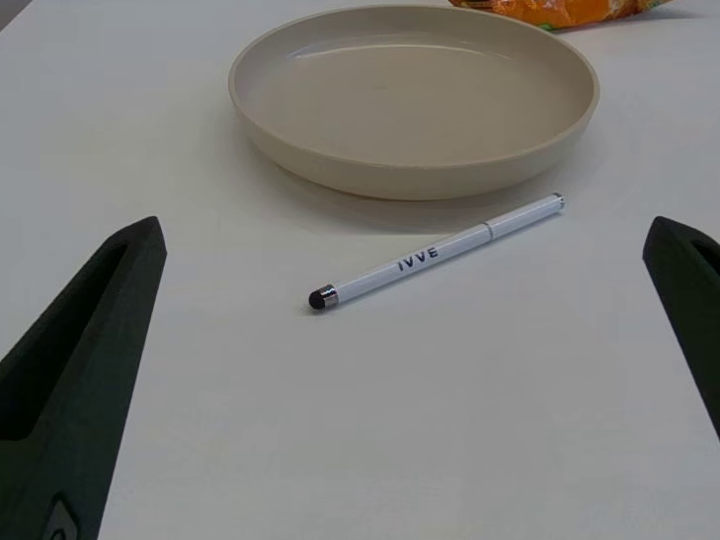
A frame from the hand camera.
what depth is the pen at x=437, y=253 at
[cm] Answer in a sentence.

I'd estimate 28.9 cm.

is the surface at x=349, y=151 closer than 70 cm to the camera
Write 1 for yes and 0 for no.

1

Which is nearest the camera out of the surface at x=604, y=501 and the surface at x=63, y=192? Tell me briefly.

The surface at x=604, y=501, I think.

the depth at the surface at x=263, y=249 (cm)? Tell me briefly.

Close to 29.8 cm.

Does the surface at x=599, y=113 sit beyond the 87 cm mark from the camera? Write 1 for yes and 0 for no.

0

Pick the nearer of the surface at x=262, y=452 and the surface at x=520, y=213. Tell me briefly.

Closer: the surface at x=262, y=452

